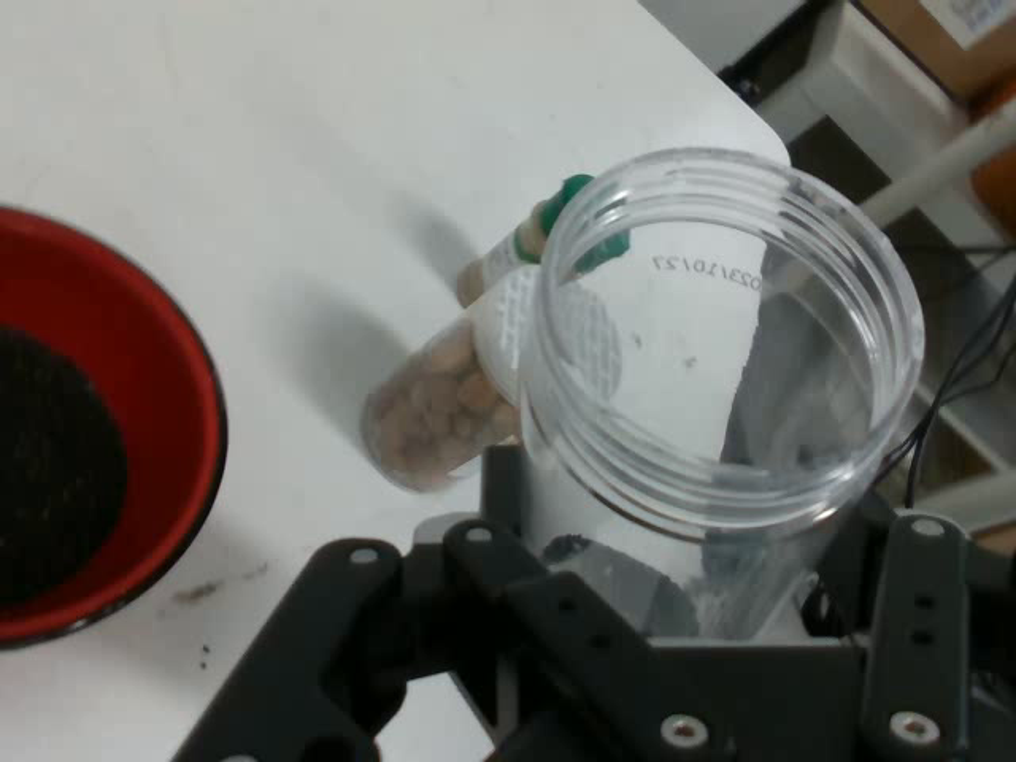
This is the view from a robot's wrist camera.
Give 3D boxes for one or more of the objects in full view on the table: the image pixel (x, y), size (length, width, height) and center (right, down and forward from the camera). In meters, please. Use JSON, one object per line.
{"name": "jar of brown nuts", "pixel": [437, 413], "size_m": [0.055, 0.018, 0.093], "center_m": [-0.036, 0.017, 0.427]}

